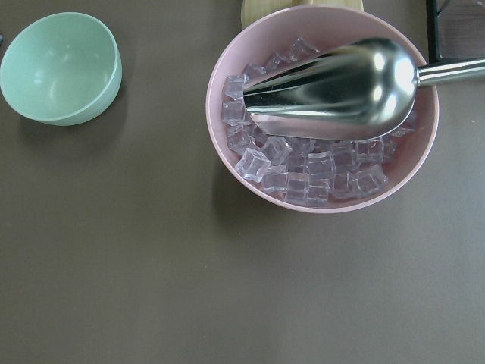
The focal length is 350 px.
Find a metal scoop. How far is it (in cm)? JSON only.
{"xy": [352, 92], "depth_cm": 28.9}
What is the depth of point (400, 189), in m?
0.373
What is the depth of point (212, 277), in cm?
36.5
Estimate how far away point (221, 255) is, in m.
0.370
